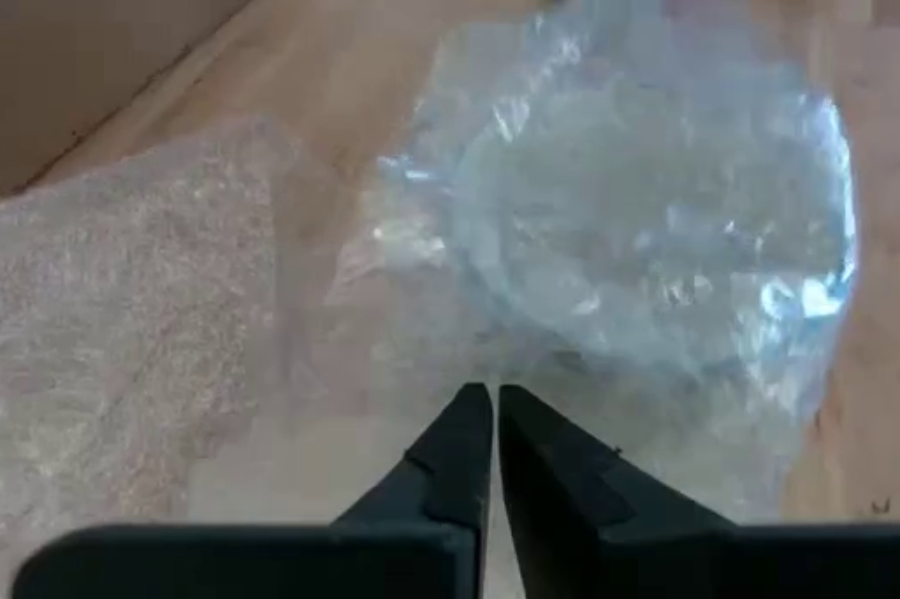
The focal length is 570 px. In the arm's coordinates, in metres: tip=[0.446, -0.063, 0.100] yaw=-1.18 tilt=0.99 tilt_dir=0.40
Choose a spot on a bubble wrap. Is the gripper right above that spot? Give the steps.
Bubble wrap: at (76, 304)
Where the gripper would land: (483, 552)
Gap right in the picture ≈ -0.177 m
Gap up in the picture ≈ 0.104 m
Picture right, in the arm's axes = (cos(yaw), sin(yaw)) = (cos(-1.18), sin(-1.18)) = (0.381, -0.925)
Picture up, in the arm's axes = (-sin(yaw), cos(yaw)) = (0.925, 0.381)
Move = gap right × picture right + gap up × picture up = -0.177 × (0.381, -0.925) + 0.104 × (0.925, 0.381) = (0.029, 0.203) m
Goal = tip + move = (0.446, -0.063) + (0.029, 0.203) = (0.475, 0.140) m
Distance to move = √(0.029² + 0.203²) = 0.205 m
Lined up (within 0.02 m)? 0.205 ≥ 0.02, so no
